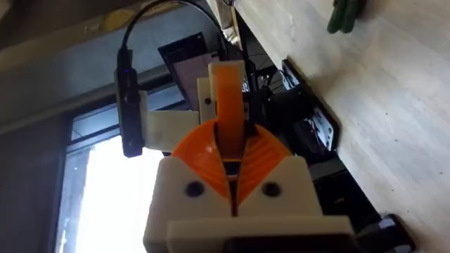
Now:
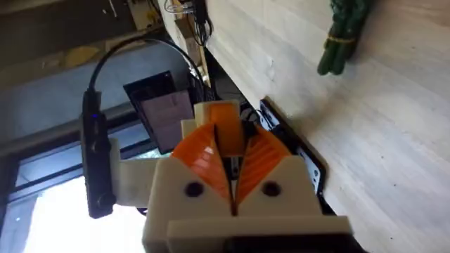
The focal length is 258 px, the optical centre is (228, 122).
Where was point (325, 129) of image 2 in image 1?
[338, 88]
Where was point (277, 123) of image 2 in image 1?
[297, 83]
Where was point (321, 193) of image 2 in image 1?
[335, 150]
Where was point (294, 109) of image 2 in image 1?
[312, 69]
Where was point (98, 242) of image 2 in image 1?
[142, 192]
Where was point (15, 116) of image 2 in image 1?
[66, 78]
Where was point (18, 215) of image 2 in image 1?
[75, 165]
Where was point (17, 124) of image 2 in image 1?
[68, 86]
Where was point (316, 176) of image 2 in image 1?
[329, 134]
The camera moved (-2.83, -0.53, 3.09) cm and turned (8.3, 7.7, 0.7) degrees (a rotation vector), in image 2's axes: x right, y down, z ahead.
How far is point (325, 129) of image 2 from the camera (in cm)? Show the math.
Same point in image 1: (338, 88)
Lens distortion: small
Without the rotation = (338, 88) rotated by (-8.3, -7.7, -0.7) degrees = (298, 125)
Parallax in x = 298 - 325 = -27 px
Pixels from centre = 298 - 228 = 70 px
Depth = (focal length * move right - pixels from centre * move ahead) / parallax = (258 * (-2.83) - 70 * 3.09) / (-27) = (-730.14 - 216.3) / (-27) = -946.44 / (-27) = 35.1 cm
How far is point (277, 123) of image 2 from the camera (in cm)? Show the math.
Same point in image 1: (297, 83)
Lens distortion: small
Without the rotation = (297, 83) rotated by (-8.3, -7.7, -0.7) degrees = (260, 121)
Parallax in x = 260 - 277 = -17 px
Pixels from centre = 260 - 228 = 32 px
Depth = (focal length * move right - pixels from centre * move ahead) / parallax = (258 * (-2.83) - 32 * 3.09) / (-17) = (-730.14 - 98.88) / (-17) = -829.02 / (-17) = 48.8 cm
